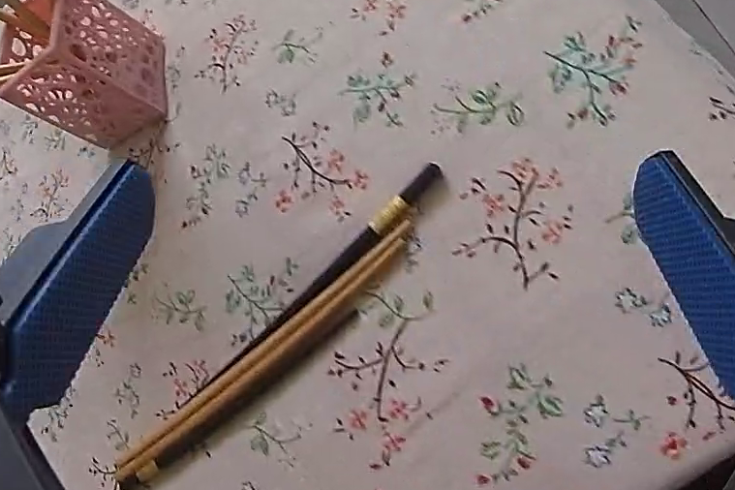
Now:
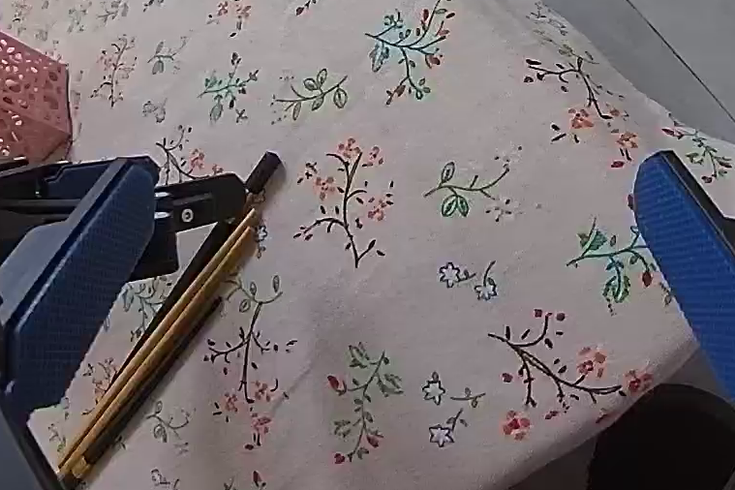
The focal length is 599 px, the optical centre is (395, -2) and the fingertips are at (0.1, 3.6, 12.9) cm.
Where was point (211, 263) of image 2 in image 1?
[351, 273]
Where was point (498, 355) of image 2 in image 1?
[665, 379]
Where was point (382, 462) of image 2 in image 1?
[530, 483]
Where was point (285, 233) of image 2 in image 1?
[442, 249]
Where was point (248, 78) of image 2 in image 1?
[403, 82]
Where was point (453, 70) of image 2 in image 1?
[639, 99]
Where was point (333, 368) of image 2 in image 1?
[488, 389]
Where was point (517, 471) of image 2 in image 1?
[664, 489]
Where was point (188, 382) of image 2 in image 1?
[305, 395]
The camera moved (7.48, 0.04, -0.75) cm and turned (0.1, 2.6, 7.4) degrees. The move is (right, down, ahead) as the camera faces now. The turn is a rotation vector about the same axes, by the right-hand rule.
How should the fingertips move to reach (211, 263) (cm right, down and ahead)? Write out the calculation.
Same point in image 1: (351, 273)
Lens distortion: too large to triangulate
Estimated depth ≈ 26.4 cm
Right of the camera ≈ -9.0 cm
Down from the camera ≈ 13.1 cm
From the fingertips = (right, down, depth) - fingertips = (-9.0, 13.1, 26.4) - (0.1, 3.6, 12.9) = (-9.1, 9.5, 13.5) cm
Between the fingers? no
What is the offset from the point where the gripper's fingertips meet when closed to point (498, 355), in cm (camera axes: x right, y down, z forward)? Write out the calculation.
Same point in image 1: (665, 379)
Lens distortion: too large to triangulate
Estimated depth ≈ 18.8 cm
Right of the camera ≈ 3.8 cm
Down from the camera ≈ 13.1 cm
From the fingertips = (right, down, depth) - fingertips = (3.8, 13.1, 18.8) - (0.1, 3.6, 12.9) = (3.7, 9.5, 5.9) cm
Between the fingers? no
